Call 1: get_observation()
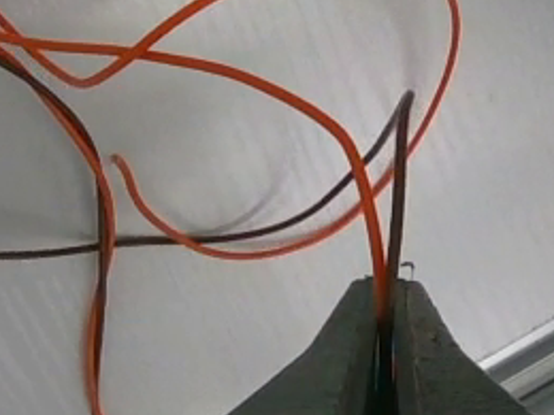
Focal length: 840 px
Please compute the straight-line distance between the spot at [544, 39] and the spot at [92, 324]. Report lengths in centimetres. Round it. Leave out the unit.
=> 15
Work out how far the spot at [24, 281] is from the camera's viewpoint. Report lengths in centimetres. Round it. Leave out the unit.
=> 21
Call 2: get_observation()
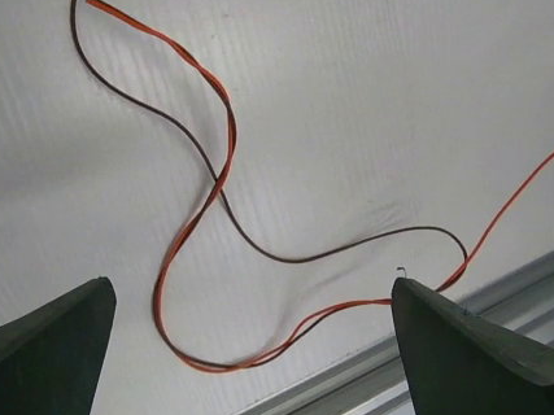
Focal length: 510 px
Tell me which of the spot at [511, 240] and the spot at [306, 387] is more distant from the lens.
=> spot at [511, 240]
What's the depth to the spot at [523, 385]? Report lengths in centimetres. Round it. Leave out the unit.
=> 7
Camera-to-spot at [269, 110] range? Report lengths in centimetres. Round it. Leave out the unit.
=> 26
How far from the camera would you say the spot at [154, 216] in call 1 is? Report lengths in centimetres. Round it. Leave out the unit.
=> 22
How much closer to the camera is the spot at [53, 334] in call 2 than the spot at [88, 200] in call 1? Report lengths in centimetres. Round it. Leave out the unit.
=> 11
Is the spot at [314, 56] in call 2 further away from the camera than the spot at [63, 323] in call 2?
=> Yes.
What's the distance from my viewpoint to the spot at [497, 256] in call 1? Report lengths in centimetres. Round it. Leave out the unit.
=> 25
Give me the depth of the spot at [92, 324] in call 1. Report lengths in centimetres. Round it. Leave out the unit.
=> 22
